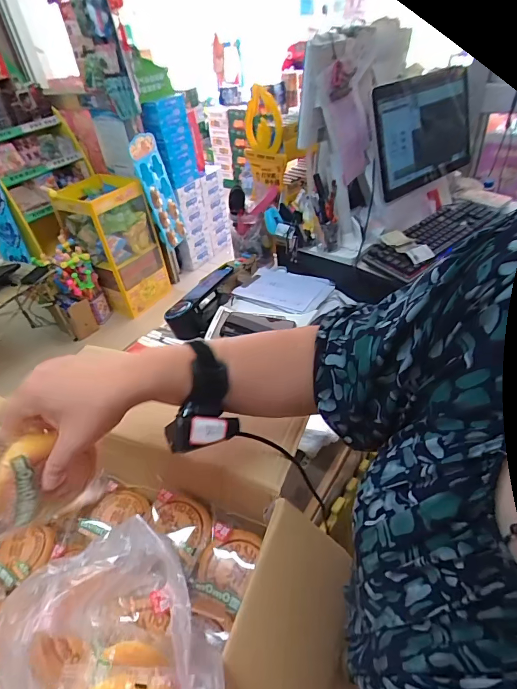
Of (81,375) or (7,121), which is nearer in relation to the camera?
(81,375)

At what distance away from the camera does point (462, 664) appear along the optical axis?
22.3 centimetres

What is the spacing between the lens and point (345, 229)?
1.006 m

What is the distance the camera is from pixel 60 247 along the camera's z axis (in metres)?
2.426

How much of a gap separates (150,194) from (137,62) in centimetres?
71.3

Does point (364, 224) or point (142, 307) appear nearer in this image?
point (364, 224)

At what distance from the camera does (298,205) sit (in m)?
1.087

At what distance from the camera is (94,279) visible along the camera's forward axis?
251.5cm

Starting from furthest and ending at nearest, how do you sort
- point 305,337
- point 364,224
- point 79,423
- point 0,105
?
1. point 0,105
2. point 364,224
3. point 305,337
4. point 79,423

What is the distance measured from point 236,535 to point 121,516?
0.211 meters

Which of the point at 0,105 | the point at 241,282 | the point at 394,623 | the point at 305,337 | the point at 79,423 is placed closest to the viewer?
the point at 394,623

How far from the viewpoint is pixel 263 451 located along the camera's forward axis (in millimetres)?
480

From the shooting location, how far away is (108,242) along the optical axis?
241.6 cm

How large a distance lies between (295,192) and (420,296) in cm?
97.9

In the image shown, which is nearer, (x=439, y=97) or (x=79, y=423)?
(x=79, y=423)

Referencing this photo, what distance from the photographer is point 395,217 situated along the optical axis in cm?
105.2

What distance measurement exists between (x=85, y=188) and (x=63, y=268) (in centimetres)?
55.1

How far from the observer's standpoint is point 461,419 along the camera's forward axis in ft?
0.859

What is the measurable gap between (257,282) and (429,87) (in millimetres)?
650

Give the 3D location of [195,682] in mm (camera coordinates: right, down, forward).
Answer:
(-49, 264, 311)

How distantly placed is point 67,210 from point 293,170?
5.619ft

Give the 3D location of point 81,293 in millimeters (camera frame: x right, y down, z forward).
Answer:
(-1117, -320, 2515)

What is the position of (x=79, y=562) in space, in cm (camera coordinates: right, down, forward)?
(-17.8, 21.8, 39.8)
